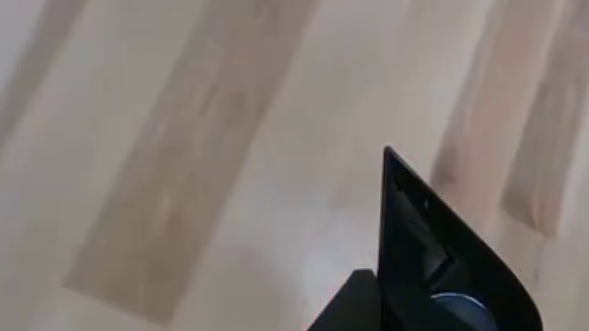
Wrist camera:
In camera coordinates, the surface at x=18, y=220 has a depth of 0.220 metres.
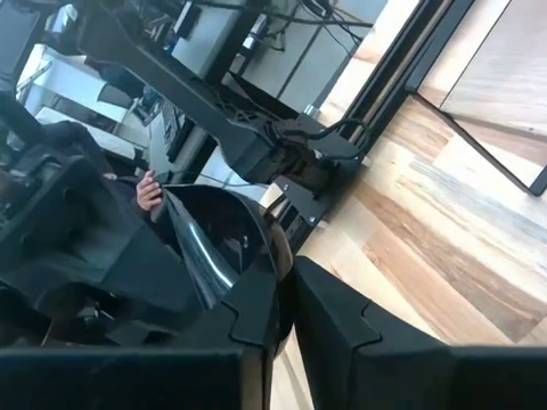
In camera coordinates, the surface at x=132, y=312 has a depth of 0.189 metres.
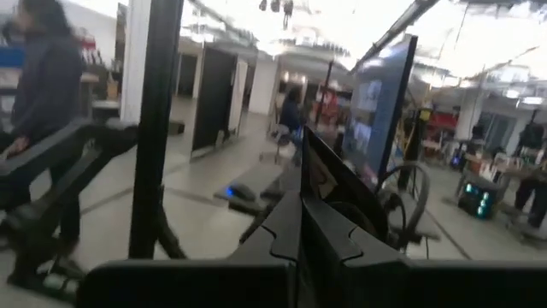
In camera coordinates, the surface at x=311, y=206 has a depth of 0.090 metres.
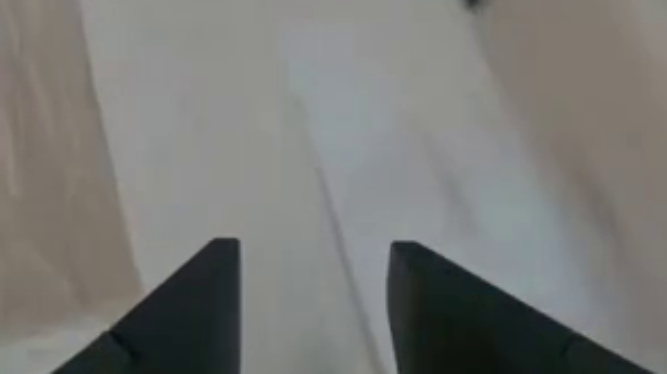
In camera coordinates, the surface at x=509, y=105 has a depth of 0.169 metres.
